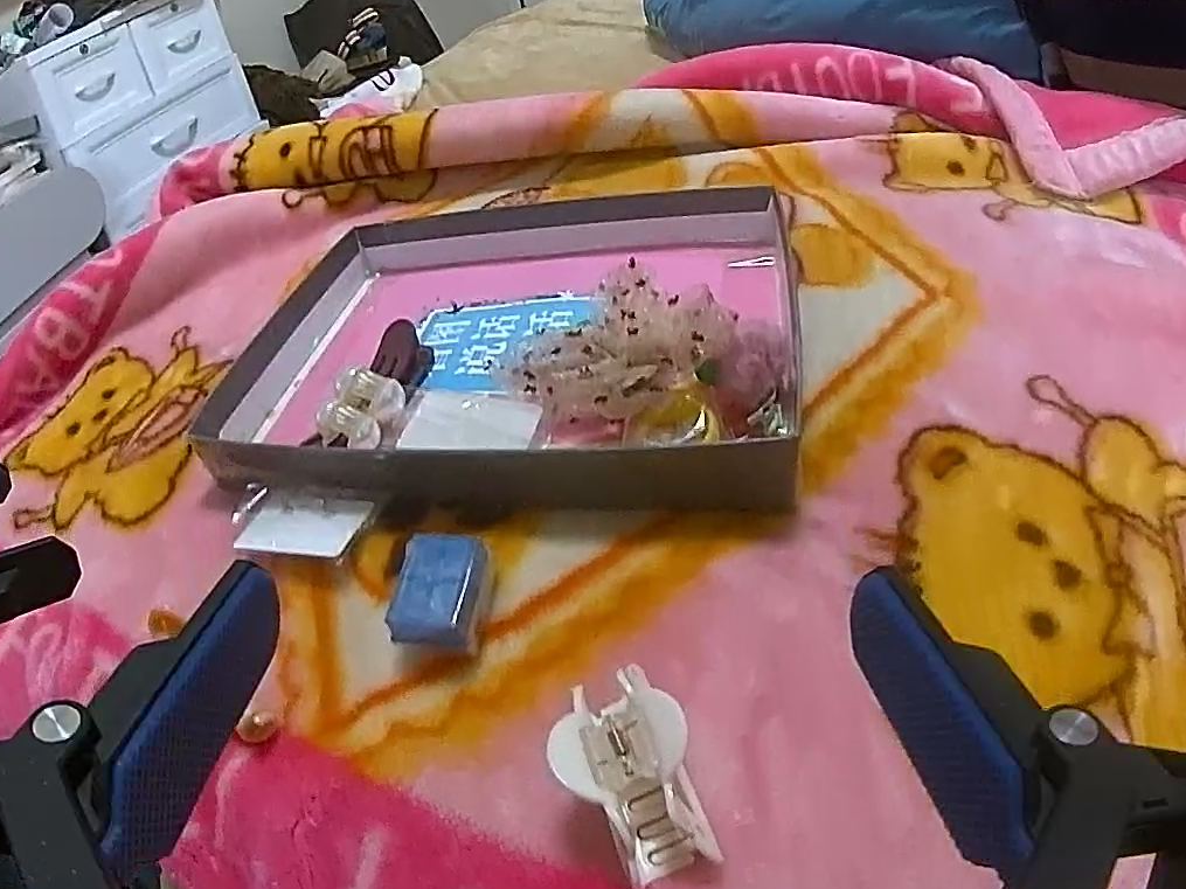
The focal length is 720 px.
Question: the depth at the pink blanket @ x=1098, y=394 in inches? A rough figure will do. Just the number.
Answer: 11

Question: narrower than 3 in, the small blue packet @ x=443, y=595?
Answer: yes

